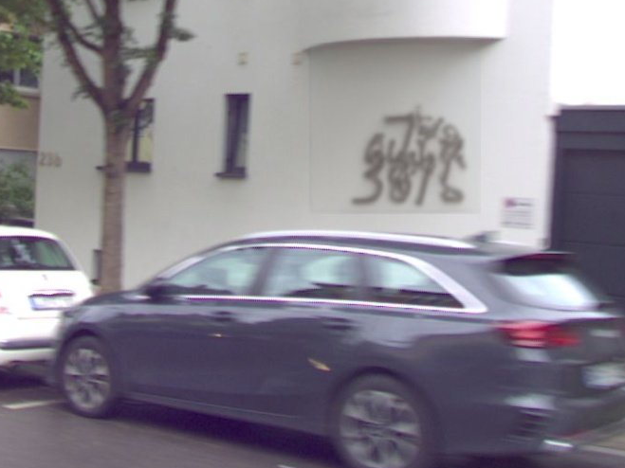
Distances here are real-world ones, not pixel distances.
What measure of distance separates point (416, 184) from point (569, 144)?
201 cm

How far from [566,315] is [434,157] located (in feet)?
23.9

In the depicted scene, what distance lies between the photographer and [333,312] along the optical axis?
5.95 m

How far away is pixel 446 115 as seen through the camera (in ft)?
41.2

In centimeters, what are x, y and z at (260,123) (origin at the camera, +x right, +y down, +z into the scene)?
(-80, -159, 1393)

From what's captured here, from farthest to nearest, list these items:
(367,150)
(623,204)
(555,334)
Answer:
(367,150)
(623,204)
(555,334)

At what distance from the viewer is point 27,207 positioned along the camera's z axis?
20.4m

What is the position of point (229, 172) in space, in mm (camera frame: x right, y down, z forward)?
(-1301, -913, 14471)

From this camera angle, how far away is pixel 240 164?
14.4 meters

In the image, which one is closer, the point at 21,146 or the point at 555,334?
the point at 555,334

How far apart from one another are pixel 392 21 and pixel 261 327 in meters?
6.72

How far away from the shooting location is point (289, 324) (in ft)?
19.7

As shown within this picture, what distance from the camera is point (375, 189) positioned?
42.0 feet

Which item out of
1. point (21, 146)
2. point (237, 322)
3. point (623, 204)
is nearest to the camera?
point (237, 322)

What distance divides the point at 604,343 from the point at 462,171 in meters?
6.68

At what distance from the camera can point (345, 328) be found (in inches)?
227

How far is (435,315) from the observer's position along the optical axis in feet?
18.3

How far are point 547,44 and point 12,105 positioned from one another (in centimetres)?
1186

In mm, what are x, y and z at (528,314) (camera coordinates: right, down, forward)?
(1156, 419, 5381)

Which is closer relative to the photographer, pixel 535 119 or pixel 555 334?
pixel 555 334

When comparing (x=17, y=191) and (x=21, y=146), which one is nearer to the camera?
(x=17, y=191)

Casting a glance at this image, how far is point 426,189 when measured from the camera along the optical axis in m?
12.3

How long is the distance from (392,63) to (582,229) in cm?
318
